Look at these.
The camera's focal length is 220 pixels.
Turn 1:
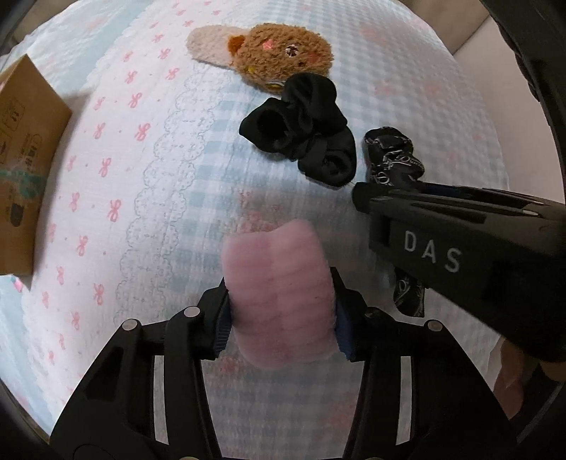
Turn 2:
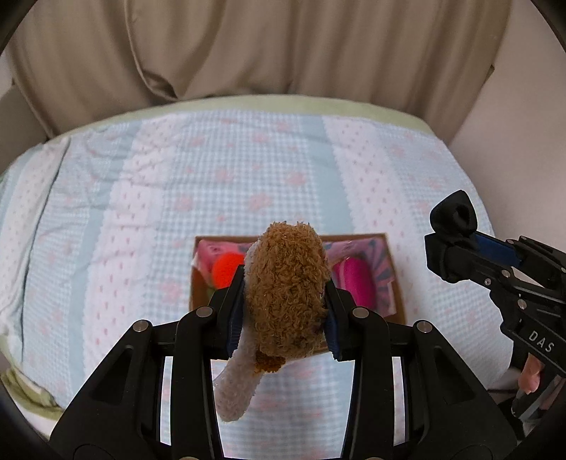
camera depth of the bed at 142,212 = 0.363 m.
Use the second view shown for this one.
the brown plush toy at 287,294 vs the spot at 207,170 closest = The brown plush toy at 287,294.
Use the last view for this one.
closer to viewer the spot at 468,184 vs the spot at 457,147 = The spot at 468,184.
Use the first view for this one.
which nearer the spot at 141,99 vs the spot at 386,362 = The spot at 386,362.
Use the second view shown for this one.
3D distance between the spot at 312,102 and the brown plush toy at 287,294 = 0.700 m.
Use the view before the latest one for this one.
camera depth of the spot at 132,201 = 0.116 m.
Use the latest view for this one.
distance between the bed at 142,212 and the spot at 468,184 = 0.925 m.
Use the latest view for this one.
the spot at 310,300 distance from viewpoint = 0.088 m.
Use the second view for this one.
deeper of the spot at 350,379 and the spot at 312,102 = The spot at 312,102.
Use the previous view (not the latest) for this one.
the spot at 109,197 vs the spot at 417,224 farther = The spot at 109,197.
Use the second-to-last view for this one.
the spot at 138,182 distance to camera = 0.118 m.
